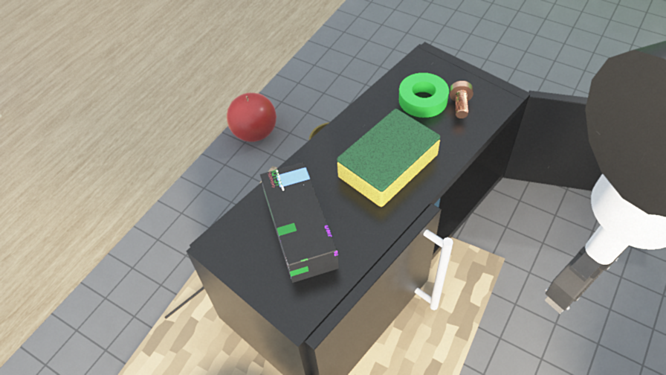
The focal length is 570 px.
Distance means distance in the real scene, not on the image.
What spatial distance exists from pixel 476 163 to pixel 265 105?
1.172 ft

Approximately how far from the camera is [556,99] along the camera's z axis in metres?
0.766

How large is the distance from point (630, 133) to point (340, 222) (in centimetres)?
35.9

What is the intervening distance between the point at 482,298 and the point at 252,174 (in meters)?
0.415

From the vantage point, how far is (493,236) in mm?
857

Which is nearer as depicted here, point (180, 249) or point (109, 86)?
point (180, 249)

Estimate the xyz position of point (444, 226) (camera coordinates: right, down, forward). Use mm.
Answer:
(166, 58, 850)

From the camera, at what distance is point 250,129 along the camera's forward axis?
0.941 meters

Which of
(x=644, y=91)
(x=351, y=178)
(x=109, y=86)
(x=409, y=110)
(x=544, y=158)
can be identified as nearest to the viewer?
(x=644, y=91)

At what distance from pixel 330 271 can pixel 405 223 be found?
0.106m

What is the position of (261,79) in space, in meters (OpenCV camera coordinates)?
(-0.294, -0.440, 2.335)

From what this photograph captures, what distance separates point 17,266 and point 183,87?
0.918m

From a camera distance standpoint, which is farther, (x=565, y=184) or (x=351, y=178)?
(x=565, y=184)

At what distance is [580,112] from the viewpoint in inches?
30.41

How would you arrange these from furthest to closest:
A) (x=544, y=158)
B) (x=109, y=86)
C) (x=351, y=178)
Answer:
(x=109, y=86) → (x=544, y=158) → (x=351, y=178)

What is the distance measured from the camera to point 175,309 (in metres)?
0.803

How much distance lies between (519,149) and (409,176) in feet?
0.839

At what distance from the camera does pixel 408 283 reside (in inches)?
28.86

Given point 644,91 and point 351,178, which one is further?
point 351,178

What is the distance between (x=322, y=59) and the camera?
3.652ft

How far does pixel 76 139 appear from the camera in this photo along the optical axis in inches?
85.97

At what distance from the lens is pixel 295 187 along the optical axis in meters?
0.648

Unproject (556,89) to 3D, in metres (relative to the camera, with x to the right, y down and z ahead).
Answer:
(0.405, -0.177, 1.035)
